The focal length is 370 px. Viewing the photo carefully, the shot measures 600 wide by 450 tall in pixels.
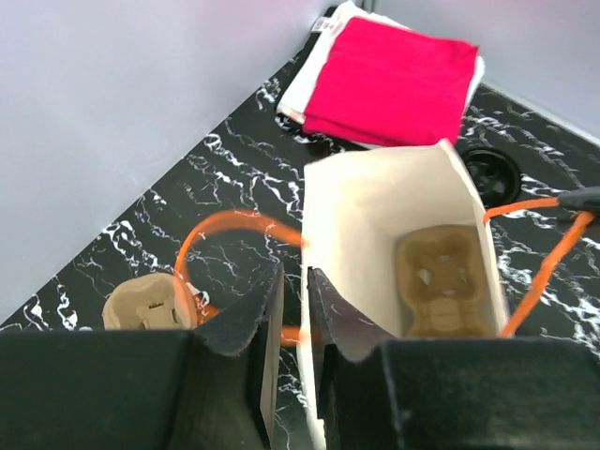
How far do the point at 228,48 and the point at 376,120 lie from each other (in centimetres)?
24.8

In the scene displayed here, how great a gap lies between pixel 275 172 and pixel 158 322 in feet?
0.924

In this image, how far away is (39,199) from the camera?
460mm

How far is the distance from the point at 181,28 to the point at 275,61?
21.6cm

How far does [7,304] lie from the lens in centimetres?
52.5

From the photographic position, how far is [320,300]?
10.4 cm

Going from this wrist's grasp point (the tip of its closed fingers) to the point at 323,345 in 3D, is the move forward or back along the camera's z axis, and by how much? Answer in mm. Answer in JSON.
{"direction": "back", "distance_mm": 75}

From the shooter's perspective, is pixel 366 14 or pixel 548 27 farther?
pixel 366 14

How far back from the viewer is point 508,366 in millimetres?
32

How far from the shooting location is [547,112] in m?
0.590

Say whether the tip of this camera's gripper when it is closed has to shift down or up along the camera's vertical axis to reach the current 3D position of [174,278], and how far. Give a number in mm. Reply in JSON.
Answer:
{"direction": "down", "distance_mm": 46}

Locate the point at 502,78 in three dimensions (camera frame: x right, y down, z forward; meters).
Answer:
(0.343, -0.256, 0.618)

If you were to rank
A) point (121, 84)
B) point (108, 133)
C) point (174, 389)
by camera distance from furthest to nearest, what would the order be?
point (108, 133) > point (121, 84) > point (174, 389)

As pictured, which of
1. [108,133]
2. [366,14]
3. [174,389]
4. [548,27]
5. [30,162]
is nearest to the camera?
[174,389]

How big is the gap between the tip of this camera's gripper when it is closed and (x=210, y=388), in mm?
106

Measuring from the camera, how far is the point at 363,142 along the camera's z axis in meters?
0.561

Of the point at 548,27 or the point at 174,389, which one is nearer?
the point at 174,389

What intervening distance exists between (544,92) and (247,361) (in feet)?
2.354

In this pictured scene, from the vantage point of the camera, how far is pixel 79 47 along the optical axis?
15.22 inches

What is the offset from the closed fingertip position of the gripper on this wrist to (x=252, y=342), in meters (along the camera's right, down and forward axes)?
(-0.008, 0.003, -0.078)

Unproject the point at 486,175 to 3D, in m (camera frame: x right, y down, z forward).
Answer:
(0.241, -0.069, 0.475)

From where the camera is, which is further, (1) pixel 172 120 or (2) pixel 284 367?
(1) pixel 172 120

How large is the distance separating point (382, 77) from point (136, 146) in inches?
15.28

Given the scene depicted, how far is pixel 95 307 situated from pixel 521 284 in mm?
608

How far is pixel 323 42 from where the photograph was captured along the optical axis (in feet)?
2.072

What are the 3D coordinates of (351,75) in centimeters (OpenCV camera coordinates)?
(8.0, -24.5, 58.2)

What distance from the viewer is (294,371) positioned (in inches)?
18.89
